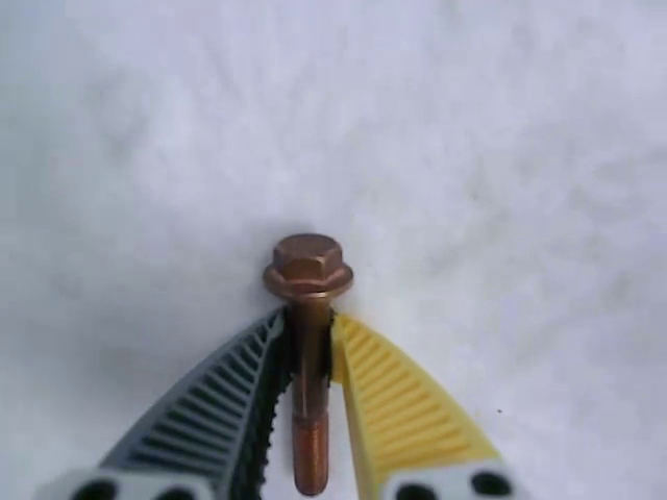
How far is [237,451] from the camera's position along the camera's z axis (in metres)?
0.082

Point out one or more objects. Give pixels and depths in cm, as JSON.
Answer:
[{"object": "copper bolt", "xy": [310, 365], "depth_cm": 11.5}]

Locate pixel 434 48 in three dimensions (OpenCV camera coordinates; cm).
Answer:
(2.2, -3.9, 9.5)

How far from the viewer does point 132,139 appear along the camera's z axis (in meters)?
0.103

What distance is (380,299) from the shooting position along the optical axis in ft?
0.372

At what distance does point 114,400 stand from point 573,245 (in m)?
0.120

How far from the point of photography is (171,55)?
0.097 meters

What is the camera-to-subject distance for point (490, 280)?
0.364ft

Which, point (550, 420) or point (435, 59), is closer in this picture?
point (435, 59)

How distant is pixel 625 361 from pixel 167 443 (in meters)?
0.108

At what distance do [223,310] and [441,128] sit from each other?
6.6 centimetres

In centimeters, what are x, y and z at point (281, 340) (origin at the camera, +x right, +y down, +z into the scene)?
(-1.0, 2.2, 11.0)

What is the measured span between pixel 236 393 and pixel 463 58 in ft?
0.266

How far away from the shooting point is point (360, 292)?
0.371 ft

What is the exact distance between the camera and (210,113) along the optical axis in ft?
0.329

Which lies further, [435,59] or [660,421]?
[660,421]

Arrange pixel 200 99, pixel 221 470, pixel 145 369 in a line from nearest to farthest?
pixel 221 470 < pixel 200 99 < pixel 145 369

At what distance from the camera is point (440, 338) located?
11.6 cm
